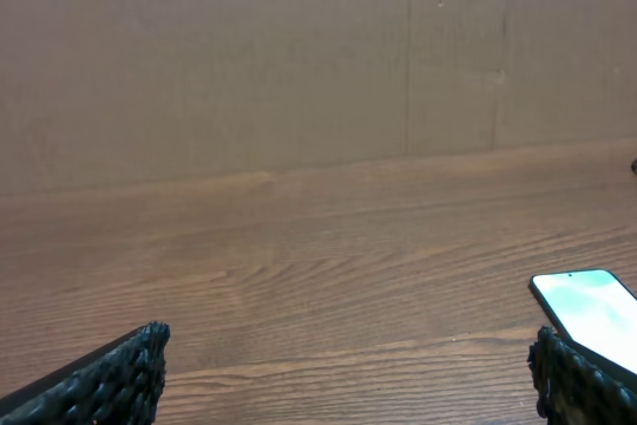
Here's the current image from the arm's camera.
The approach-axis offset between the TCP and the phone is 17.0 cm.
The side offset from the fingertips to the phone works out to 19.5 cm right.
